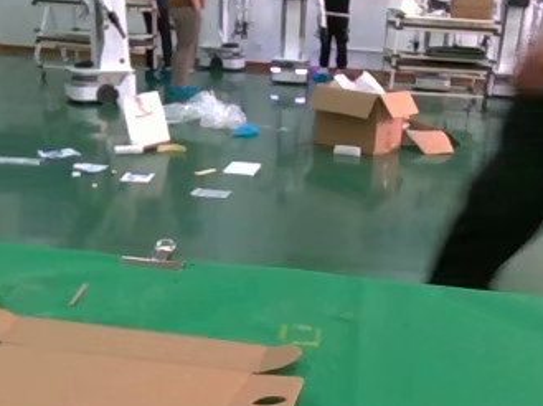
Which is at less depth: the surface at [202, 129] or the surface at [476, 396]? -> surface at [476, 396]
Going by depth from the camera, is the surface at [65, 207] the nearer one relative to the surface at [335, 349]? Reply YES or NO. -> NO
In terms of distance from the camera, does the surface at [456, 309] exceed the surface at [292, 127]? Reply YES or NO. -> NO
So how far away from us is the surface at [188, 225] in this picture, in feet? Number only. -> 9.8
